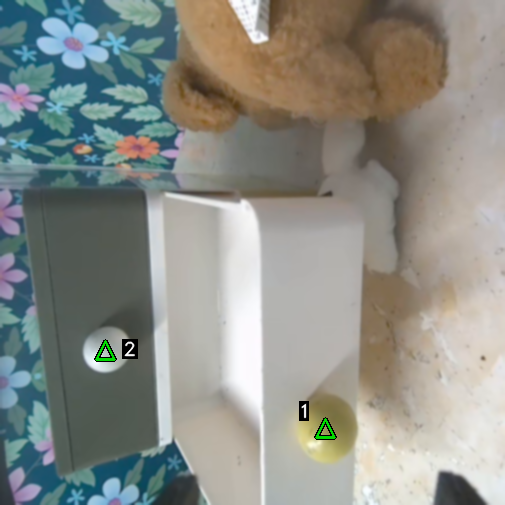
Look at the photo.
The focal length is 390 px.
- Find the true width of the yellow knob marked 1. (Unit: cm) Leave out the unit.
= 3
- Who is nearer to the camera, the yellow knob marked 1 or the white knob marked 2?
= yellow knob
